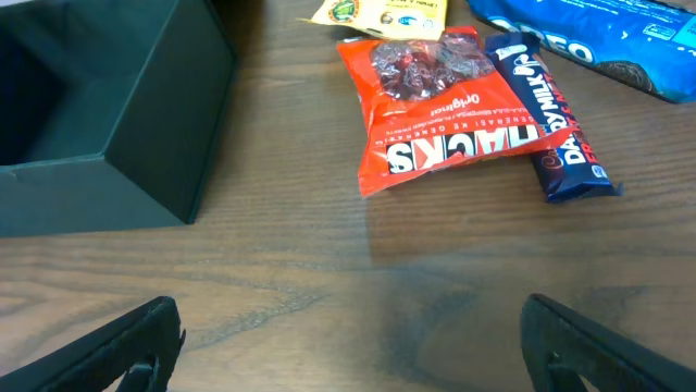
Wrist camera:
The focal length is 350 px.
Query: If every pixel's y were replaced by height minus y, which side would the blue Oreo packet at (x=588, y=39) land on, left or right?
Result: right
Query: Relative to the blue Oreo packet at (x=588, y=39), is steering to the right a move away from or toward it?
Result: toward
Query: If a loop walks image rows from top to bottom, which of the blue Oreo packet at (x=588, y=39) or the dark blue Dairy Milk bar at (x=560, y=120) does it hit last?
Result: the dark blue Dairy Milk bar
